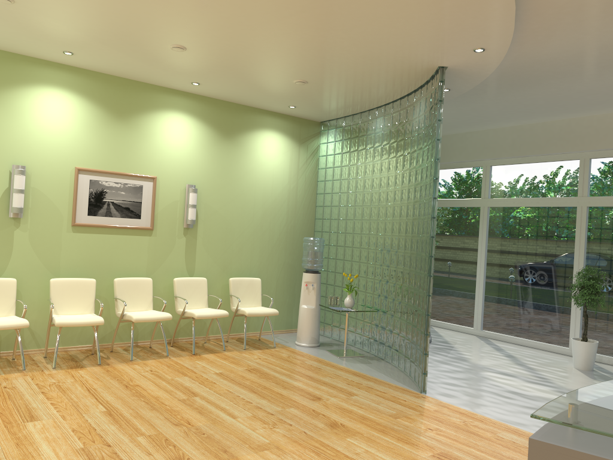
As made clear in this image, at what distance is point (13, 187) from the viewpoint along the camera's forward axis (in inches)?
228

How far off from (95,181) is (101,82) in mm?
1191

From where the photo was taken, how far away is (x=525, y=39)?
4.99 metres

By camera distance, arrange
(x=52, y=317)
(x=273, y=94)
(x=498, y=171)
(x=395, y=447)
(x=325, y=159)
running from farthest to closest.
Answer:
(x=498, y=171), (x=325, y=159), (x=273, y=94), (x=52, y=317), (x=395, y=447)

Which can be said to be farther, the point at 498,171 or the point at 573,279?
the point at 498,171

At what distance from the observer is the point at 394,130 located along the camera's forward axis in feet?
22.6

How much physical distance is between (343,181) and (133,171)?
301 centimetres

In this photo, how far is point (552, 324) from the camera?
806 centimetres

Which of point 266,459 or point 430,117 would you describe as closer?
point 266,459

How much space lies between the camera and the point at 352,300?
22.9 ft

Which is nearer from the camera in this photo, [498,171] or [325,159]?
[325,159]

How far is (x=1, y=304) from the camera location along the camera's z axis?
567 centimetres

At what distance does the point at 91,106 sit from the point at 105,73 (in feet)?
1.49

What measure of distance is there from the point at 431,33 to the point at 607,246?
185 inches

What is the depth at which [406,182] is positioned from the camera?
6.48m

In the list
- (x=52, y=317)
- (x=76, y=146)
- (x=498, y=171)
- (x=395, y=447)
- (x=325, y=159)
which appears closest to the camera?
(x=395, y=447)

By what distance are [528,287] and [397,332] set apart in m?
3.11

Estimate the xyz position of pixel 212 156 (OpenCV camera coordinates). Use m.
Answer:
(-1.30, -1.02, 7.36)

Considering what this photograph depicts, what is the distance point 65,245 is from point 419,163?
424cm

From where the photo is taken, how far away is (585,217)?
7.74 metres

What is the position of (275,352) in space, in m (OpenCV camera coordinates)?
(-0.40, 1.58, 6.87)

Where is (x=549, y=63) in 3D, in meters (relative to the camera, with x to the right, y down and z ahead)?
(2.56, -1.75, 5.60)

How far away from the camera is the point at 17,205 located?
579 centimetres
